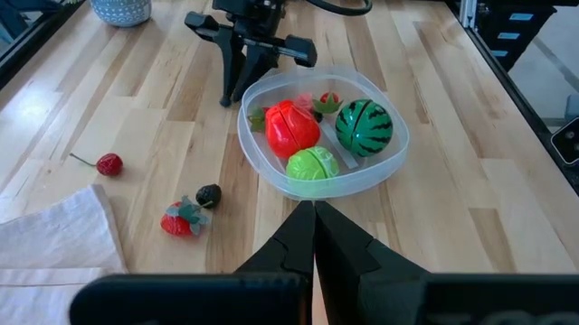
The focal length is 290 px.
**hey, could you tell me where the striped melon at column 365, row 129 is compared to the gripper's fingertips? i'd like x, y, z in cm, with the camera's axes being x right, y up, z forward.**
(6.4, 5.7, 18.8)

